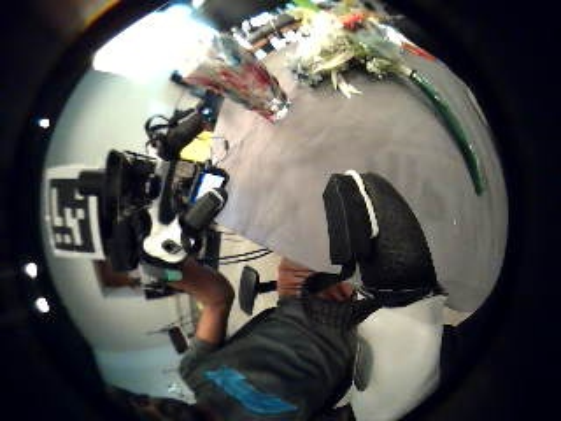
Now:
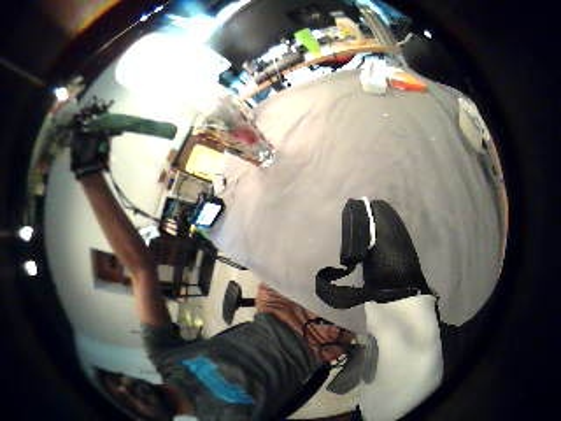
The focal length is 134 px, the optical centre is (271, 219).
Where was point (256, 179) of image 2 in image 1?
[266, 137]
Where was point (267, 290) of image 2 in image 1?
[291, 271]
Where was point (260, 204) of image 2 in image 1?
[279, 163]
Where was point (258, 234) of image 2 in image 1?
[283, 201]
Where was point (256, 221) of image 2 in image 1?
[277, 186]
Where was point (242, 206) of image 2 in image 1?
[253, 171]
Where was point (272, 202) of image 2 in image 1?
[297, 157]
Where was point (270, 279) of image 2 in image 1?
[313, 259]
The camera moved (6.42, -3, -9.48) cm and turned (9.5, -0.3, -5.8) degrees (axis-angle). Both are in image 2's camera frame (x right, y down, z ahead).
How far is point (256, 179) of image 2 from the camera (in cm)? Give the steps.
Same point in image 1: (266, 137)
Lens distortion: too large to triangulate
Estimated depth ~ 46.6 cm
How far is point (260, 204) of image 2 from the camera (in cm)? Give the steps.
Same point in image 1: (279, 163)
Lens distortion: small
With the camera's turn undone = (279, 163) rotated by (-9.5, 0.3, 5.8) degrees = (284, 189)
Disparity in x = 284 - 260 = 24 px
Pixels from centre = 284 - 271 = 13 px
Depth = (focal length * move right - pixels from centre * move ahead) / disparity = (134 * 6.42 - 13 * (-9.48)) / 24 = (860.28 - (-123.24)) / 24 = 983.52 / 24 = 41.0 cm
